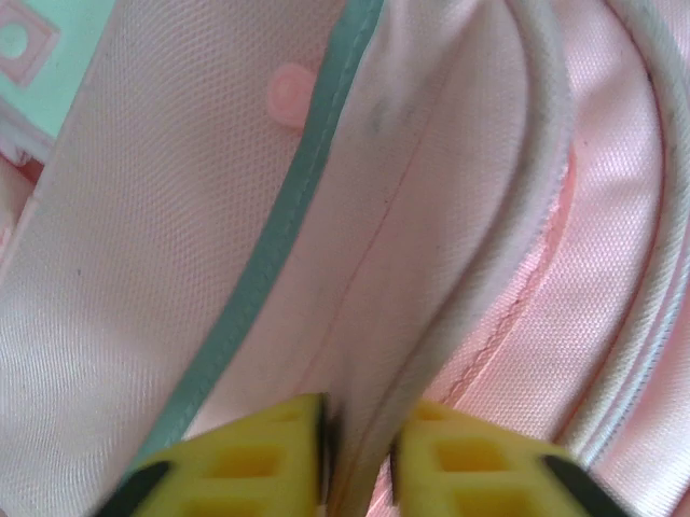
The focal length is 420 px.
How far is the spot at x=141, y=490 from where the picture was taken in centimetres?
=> Roughly 5.7 cm.
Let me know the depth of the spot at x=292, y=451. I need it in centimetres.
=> Roughly 6.6 cm.
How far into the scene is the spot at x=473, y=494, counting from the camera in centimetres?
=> Roughly 5.8 cm.
